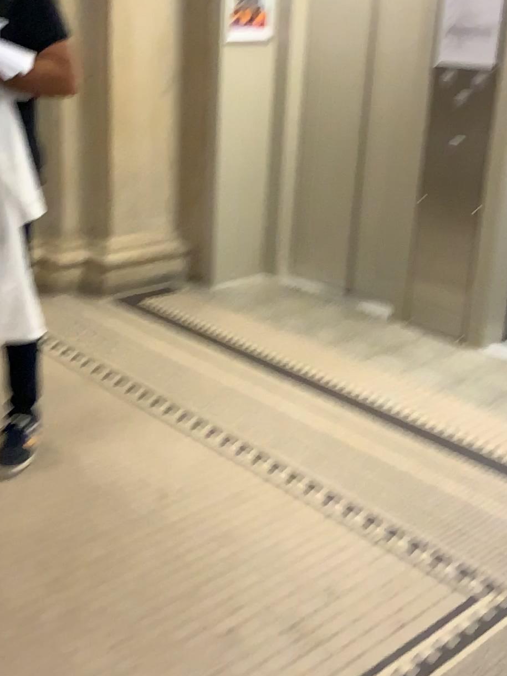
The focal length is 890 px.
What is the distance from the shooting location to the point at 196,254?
16.0 feet

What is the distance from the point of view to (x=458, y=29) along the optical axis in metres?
3.79

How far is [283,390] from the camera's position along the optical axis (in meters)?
3.64

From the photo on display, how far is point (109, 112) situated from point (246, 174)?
82 cm

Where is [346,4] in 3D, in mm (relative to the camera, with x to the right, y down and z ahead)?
(467, -1670, 4364)

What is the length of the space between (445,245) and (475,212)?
24 cm

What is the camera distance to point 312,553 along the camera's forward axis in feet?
8.48

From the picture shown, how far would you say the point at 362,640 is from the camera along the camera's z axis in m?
2.26

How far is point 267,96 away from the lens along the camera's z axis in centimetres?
462

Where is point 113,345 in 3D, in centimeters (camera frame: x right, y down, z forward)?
(-64, 3, 402)

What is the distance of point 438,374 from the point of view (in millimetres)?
3872

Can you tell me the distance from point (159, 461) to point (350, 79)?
239 centimetres

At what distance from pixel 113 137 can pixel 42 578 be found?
8.57ft

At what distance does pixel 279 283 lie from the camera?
16.2ft

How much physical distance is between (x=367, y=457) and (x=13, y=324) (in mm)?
1291

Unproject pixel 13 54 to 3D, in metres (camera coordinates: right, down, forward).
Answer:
(-0.69, -0.82, 2.48)

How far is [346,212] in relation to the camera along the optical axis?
4682 mm
